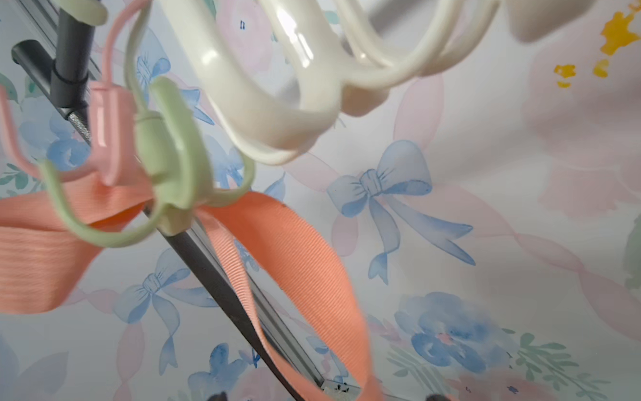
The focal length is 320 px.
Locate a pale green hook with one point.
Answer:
[170,160]

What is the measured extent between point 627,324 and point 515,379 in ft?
0.51

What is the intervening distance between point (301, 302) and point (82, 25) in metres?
0.18

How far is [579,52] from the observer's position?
22.5cm

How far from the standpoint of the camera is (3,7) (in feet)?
1.80

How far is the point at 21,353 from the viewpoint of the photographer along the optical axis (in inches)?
17.93

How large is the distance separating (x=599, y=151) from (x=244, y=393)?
68.0cm

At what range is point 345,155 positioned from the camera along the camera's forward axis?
38.6 centimetres

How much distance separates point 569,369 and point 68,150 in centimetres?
76.9

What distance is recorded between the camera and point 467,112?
0.28 meters

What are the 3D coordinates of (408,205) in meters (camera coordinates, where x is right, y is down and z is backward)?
(0.101, 0.007, -0.367)

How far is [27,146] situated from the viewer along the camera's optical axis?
524 millimetres

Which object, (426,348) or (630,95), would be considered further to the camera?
(426,348)

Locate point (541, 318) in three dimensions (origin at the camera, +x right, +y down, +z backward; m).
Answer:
(0.238, 0.119, -0.330)

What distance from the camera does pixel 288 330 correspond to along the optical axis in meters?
0.70

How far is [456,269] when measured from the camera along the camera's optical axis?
36.8 cm

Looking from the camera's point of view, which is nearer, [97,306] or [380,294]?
[380,294]

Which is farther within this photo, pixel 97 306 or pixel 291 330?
pixel 291 330
